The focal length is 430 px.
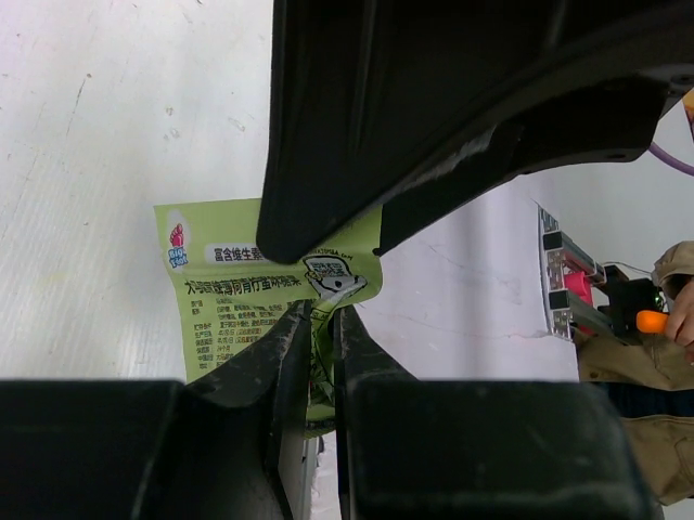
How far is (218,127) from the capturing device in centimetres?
30.5

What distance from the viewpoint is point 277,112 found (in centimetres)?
11.5

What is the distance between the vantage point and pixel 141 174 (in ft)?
0.847

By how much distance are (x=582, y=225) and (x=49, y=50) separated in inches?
68.04

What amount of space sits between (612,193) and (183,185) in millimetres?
1729

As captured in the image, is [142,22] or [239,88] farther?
[239,88]

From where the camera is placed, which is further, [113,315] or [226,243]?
[113,315]

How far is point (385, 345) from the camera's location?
387 mm

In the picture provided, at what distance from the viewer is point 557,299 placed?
28.78 inches

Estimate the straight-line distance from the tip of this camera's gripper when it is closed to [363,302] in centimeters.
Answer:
23.0

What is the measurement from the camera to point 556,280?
75.5 cm

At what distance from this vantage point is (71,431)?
0.103 ft

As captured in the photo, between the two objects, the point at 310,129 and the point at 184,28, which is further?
the point at 184,28

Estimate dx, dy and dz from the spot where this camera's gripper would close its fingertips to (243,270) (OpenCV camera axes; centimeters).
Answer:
(-2.8, -1.5, -0.1)

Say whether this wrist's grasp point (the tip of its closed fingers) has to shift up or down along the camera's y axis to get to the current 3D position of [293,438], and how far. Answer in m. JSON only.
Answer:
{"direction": "down", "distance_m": 0.025}

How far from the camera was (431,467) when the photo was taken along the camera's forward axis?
30 millimetres

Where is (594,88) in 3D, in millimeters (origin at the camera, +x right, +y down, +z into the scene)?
(85, -59, 140)

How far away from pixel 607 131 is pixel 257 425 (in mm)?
150

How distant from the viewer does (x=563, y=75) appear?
83 millimetres

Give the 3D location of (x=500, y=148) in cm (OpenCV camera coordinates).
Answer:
(6.0, -4.3, 15.8)

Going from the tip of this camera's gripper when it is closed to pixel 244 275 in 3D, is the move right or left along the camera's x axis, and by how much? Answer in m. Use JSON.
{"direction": "left", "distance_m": 0.028}

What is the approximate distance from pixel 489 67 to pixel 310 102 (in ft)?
0.151

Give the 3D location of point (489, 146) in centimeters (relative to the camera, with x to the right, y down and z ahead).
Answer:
(5.6, -4.4, 15.9)

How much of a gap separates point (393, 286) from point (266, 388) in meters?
0.346

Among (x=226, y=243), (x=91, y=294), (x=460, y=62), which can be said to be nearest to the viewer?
(x=460, y=62)

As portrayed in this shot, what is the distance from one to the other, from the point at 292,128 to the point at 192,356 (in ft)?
0.305

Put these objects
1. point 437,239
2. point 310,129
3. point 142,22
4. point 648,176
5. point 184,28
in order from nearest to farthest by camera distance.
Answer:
point 310,129 → point 142,22 → point 184,28 → point 437,239 → point 648,176
